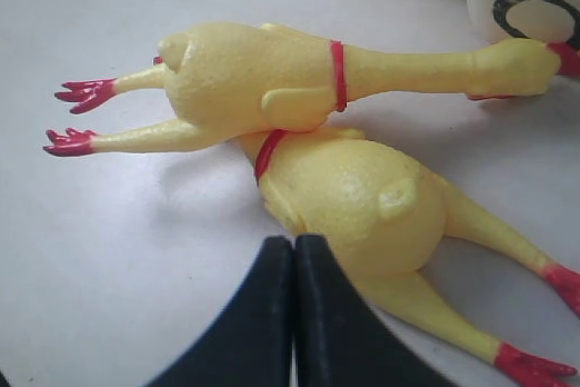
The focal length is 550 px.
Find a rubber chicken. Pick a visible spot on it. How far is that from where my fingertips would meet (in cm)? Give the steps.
Where the fingertips would meet: at (291, 275), depth: about 12.0 cm
Rubber chicken: at (341, 186), depth: about 31.5 cm
Ahead = object depth - fingertip depth = 31.5 - 12.0 = 19.5 cm
Right of the fingertips: about 2.8 cm
Down from the fingertips: about 0.0 cm
Straight-line distance = sqrt(ahead^2 + right^2 + down^2) = sqrt(19.5^2 + 2.8^2 + 0.0^2) = 19.7 cm
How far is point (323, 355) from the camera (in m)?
0.07
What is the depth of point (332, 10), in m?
0.49
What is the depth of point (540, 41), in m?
0.35
